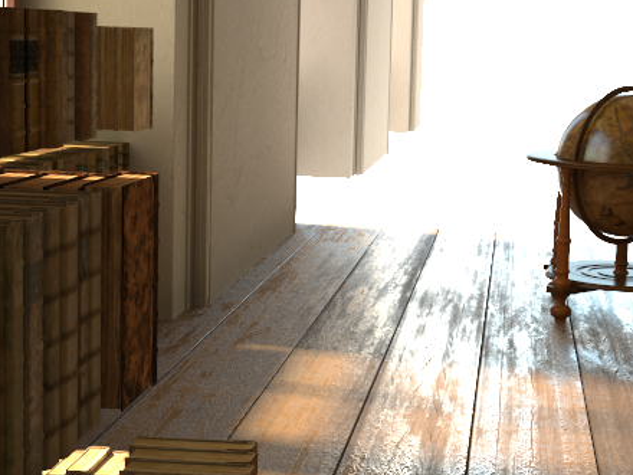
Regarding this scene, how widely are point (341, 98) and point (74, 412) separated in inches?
486

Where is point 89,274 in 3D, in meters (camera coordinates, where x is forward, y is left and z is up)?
(3.18, 0.54, -0.09)

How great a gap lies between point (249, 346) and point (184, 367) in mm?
548

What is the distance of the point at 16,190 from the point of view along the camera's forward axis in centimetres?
326

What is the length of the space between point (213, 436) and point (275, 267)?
3.99 meters

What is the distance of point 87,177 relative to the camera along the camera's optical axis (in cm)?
359

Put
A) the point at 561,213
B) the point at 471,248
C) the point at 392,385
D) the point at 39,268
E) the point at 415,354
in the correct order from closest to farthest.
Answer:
the point at 39,268, the point at 392,385, the point at 415,354, the point at 561,213, the point at 471,248

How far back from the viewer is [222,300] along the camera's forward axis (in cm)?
820

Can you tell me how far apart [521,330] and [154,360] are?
4.19 meters

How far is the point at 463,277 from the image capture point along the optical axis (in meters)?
9.10

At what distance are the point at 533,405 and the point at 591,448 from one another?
67cm

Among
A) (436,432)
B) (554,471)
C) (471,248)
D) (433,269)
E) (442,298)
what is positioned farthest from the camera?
(471,248)

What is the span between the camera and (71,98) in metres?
2.99

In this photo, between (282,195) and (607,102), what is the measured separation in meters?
3.45

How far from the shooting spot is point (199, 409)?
5842 millimetres

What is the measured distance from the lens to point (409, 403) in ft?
19.5

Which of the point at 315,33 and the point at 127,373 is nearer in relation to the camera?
the point at 127,373

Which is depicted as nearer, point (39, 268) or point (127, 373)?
point (39, 268)

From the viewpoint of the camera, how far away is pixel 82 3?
743 centimetres

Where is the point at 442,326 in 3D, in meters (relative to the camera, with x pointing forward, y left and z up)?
(7.54, -0.74, -0.52)

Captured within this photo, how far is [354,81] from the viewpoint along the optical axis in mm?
15348

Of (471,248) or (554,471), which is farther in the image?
(471,248)

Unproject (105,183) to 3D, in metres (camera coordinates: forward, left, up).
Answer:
(3.37, 0.54, 0.14)
